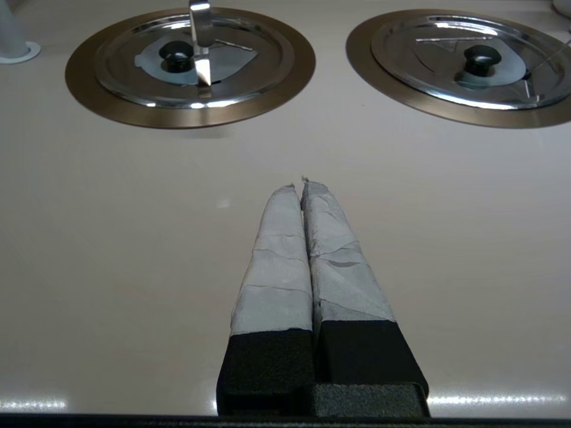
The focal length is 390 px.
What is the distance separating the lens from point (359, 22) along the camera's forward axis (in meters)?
0.576

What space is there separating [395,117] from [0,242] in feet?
1.259

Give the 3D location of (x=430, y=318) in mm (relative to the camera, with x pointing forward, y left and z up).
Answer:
(267, -99, -71)

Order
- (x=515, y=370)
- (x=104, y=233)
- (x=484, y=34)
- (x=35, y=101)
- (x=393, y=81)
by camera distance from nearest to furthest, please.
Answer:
(x=515, y=370) < (x=104, y=233) < (x=35, y=101) < (x=393, y=81) < (x=484, y=34)

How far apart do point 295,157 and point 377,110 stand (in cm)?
12.2

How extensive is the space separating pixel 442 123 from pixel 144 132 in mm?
308

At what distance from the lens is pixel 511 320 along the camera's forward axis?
0.883 feet

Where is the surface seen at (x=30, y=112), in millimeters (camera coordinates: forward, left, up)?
(395, 271, 108)

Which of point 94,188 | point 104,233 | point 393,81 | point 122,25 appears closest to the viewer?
point 104,233

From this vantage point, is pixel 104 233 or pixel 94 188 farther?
pixel 94 188

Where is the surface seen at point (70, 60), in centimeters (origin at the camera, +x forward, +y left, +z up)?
(45.9, 26.3, 18.8)

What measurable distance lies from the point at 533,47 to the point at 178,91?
0.469 meters

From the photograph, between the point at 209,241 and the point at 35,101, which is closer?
the point at 209,241

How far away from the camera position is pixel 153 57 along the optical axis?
0.460 m

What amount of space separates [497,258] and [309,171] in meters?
0.167

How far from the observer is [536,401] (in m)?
0.235

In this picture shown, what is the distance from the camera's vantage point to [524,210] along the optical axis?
0.337 meters

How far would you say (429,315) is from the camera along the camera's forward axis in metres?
0.269

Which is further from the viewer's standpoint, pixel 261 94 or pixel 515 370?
pixel 261 94

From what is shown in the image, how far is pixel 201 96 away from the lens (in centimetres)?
41.8

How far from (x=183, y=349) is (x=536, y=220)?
0.299m

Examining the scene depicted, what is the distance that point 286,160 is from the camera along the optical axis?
36.6 centimetres

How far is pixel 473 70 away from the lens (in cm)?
47.5
